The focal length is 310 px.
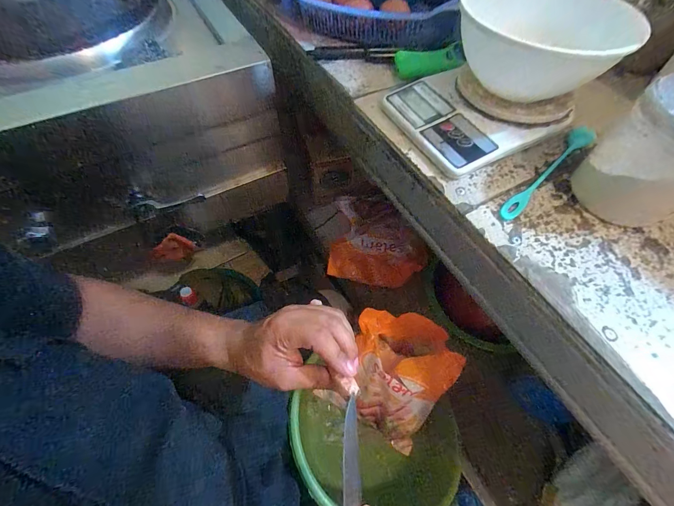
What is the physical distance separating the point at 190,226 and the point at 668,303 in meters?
0.689

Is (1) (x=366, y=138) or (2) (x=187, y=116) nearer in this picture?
(1) (x=366, y=138)

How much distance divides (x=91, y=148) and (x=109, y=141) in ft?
0.082

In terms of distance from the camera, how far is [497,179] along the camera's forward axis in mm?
336

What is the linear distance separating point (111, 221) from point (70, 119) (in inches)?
7.61

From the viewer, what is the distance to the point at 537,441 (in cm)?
52.6

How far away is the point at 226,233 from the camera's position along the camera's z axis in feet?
2.319

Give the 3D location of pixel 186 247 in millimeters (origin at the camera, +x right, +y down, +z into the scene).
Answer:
(-312, -12, 645)

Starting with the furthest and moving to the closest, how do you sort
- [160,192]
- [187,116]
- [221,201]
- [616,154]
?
1. [221,201]
2. [160,192]
3. [187,116]
4. [616,154]

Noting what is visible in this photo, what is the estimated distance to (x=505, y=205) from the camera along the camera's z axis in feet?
1.023

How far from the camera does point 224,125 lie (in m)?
0.513

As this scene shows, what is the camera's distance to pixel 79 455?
0.303 metres

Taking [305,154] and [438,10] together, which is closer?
[438,10]

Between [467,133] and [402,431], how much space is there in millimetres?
515

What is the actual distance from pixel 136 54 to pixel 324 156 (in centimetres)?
35.4

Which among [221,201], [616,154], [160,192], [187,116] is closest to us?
[616,154]

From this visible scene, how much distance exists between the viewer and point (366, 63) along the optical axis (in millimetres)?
438

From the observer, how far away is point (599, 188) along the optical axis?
0.314 meters

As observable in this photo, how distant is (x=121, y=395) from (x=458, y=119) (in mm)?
474

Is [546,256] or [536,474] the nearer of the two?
[546,256]

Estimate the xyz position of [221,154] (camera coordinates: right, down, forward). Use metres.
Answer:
(-0.209, -0.177, 0.561)

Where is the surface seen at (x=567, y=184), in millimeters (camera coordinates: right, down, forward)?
(247, -74, 333)

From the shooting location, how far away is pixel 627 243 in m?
0.295
